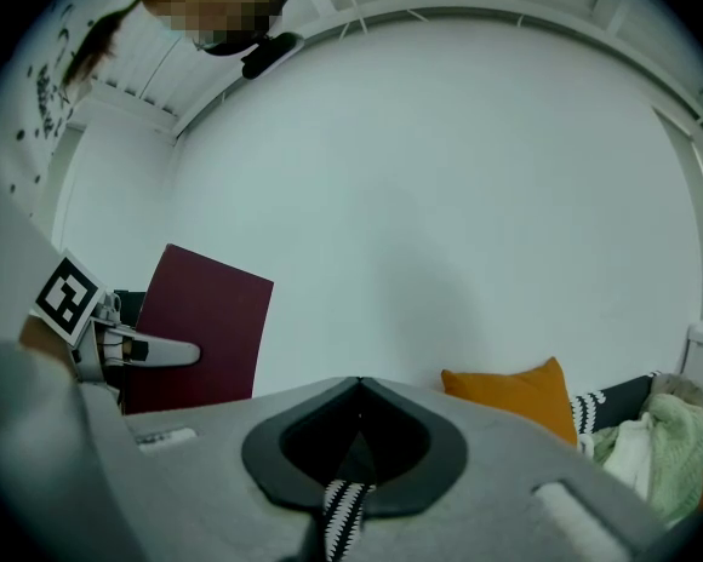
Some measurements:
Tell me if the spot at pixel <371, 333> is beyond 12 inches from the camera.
yes
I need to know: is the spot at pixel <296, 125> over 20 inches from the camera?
yes
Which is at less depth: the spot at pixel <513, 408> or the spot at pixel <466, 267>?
the spot at pixel <513, 408>
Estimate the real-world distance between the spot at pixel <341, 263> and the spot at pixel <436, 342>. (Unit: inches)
15.0 inches
